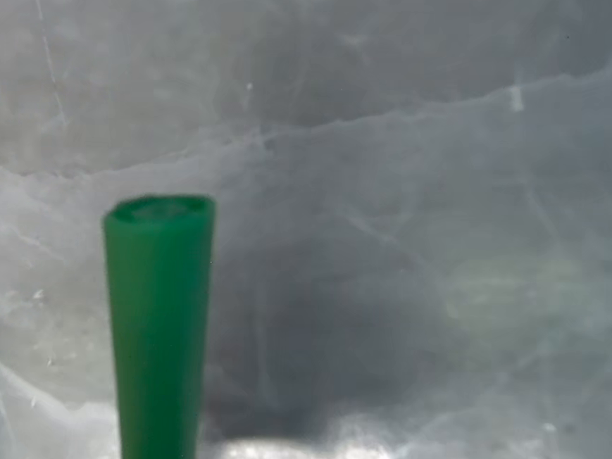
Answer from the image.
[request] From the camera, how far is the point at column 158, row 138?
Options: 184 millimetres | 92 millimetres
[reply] 92 millimetres
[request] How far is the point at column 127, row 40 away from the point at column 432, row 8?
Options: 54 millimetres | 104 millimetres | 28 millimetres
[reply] 54 millimetres
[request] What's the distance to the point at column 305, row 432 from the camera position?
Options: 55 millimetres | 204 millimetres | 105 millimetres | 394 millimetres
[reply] 105 millimetres
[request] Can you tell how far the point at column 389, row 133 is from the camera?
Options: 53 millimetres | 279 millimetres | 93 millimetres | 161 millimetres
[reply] 93 millimetres
